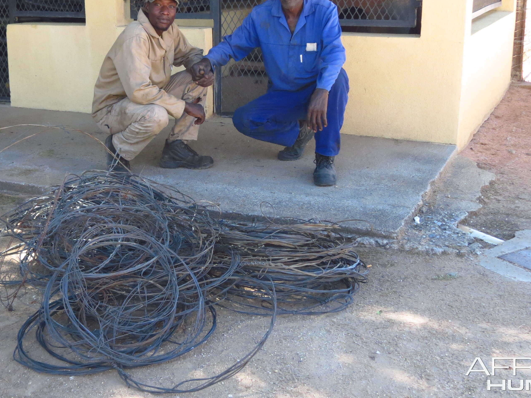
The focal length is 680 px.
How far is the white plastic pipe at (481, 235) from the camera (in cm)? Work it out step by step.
Edges: (458, 227), (502, 244)
Actual size: about 25.7 cm
Size in pixels = sqrt((502 - 458)^2 + (244 - 227)^2) = 47 px
Distance = focal length * actual size / size in pixels = 680 * 25.7 / 47 = 371.8 cm
